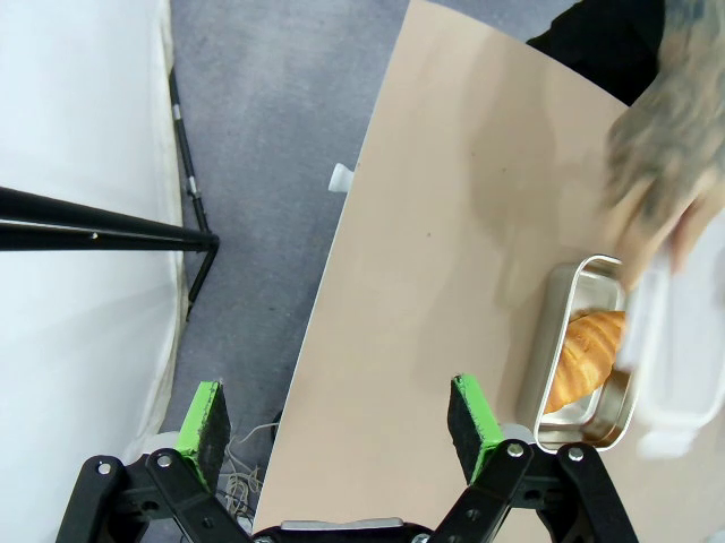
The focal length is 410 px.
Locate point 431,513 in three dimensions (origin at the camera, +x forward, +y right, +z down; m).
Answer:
(0.373, 0.071, 0.244)

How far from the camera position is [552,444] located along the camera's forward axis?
0.379 m

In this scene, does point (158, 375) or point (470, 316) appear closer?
point (470, 316)

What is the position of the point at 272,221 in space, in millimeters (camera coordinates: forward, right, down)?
(1170, -263, -164)

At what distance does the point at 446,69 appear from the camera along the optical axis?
338mm

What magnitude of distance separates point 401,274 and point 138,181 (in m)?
0.868

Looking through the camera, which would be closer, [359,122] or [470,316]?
[470,316]

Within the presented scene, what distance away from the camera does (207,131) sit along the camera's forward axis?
1125 mm

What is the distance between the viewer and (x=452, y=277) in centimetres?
35.4

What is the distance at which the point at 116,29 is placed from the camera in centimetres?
75.2

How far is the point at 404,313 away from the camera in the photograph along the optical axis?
351mm

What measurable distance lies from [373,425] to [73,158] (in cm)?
71.5

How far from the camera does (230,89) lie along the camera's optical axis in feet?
3.673

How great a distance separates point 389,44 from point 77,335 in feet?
3.837

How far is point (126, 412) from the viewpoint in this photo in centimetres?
81.3

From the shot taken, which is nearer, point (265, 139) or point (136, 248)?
point (136, 248)

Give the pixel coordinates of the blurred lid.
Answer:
(679, 351)

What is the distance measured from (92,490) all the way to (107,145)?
0.914m
